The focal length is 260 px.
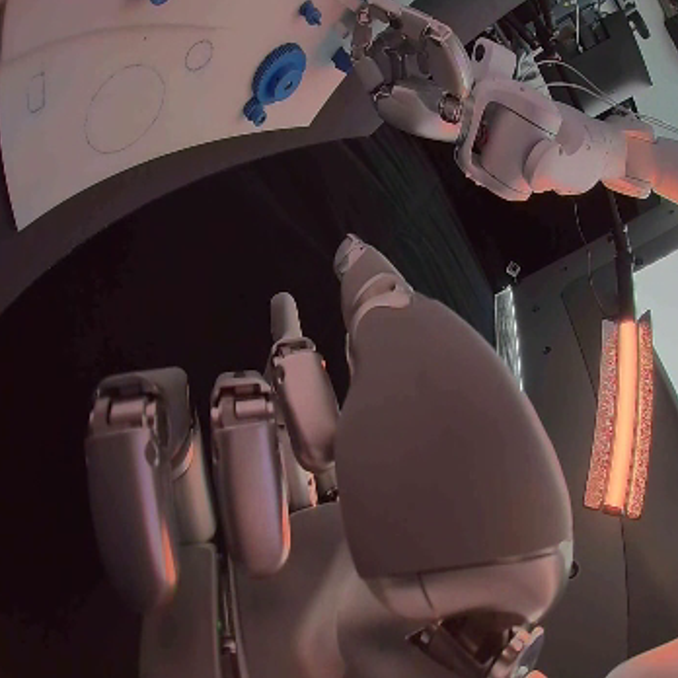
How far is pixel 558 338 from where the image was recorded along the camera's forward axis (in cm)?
167.6

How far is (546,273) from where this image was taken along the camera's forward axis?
2151 mm

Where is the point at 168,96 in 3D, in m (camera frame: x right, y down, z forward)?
(-0.143, -0.158, 0.157)

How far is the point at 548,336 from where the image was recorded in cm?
176.5

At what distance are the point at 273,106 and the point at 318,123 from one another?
0.191 meters

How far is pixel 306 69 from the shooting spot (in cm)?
26.0

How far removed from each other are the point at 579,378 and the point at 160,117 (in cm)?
221.3

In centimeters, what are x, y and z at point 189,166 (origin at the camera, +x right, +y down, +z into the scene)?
(-19.3, -17.6, 28.2)

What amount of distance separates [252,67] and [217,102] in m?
0.044

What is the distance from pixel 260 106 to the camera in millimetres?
248

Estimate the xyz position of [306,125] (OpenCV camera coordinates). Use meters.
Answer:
(-0.061, -0.302, 0.409)

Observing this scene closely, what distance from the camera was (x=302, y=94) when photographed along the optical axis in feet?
1.005

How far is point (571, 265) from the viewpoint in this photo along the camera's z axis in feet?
6.256

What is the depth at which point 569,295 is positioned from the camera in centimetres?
177.8

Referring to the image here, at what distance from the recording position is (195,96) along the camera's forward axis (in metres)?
0.181
